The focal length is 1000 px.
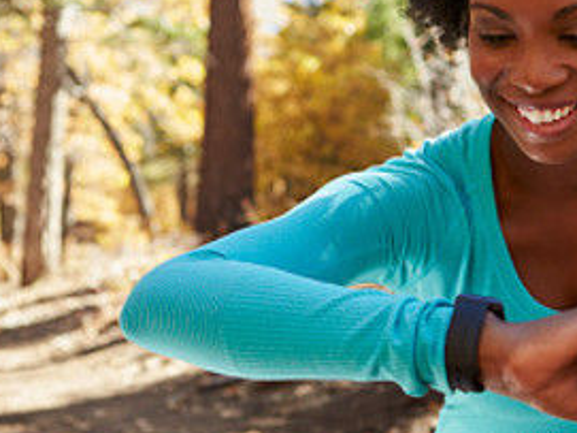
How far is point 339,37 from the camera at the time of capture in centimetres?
1670

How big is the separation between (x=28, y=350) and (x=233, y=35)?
183 inches

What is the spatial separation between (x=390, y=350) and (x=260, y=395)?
5.62 meters

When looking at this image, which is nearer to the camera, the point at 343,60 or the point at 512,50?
the point at 512,50

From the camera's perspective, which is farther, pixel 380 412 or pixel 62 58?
pixel 62 58

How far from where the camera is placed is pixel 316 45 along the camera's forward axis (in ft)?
57.9

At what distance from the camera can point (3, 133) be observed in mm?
21084

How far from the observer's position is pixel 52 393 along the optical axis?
7.88 m

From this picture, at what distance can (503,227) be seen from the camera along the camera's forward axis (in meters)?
1.79

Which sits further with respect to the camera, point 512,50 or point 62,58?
point 62,58

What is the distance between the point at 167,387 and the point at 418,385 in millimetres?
6440

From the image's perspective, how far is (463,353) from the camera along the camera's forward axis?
1371 mm

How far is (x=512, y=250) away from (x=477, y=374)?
0.44 m

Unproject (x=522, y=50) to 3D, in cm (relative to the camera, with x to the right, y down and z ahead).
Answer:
(38, -27, 161)

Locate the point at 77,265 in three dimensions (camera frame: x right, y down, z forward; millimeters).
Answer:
(-3280, 762, 15613)

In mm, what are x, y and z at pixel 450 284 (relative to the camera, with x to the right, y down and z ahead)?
(302, 127, 1866)

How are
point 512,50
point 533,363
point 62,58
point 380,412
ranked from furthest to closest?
1. point 62,58
2. point 380,412
3. point 512,50
4. point 533,363

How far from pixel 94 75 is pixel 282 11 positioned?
12.4 ft

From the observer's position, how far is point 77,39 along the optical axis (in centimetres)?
1569

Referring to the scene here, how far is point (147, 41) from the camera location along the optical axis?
15060 millimetres

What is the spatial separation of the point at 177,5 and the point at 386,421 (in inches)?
530

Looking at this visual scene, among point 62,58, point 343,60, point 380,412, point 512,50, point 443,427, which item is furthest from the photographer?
point 343,60

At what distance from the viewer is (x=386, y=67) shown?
15.7 m
